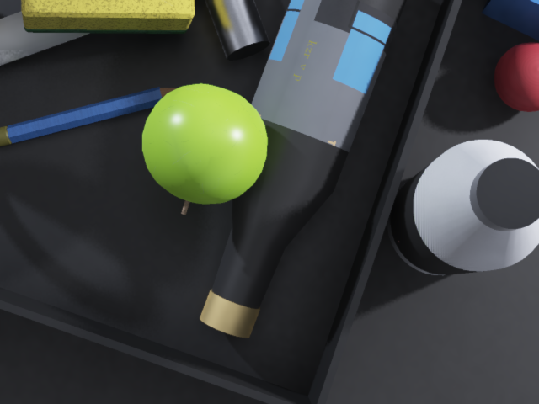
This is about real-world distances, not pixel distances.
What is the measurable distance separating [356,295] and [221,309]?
0.081 meters

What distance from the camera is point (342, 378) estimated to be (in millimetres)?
550

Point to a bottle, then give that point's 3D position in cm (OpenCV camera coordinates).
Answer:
(301, 140), at (1.7, -3.2, 49.8)

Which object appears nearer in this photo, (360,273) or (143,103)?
(360,273)

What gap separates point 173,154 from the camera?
1.496 ft

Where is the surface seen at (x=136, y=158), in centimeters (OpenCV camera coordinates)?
(-7.8, -2.6, 55.9)

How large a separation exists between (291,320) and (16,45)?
224 mm

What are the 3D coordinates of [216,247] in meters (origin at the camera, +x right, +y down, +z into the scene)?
(-0.031, 0.026, 0.554)

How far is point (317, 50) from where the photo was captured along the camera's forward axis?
0.496 meters

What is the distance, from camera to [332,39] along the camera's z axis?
1.625ft

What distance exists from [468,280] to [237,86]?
0.178 meters

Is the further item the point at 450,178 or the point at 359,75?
the point at 359,75

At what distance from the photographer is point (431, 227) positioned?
438 millimetres

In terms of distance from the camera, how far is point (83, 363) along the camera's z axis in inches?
21.66

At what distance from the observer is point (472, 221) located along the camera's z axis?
416 mm

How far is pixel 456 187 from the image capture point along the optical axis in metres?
0.423

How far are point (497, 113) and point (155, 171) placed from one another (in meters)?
0.219
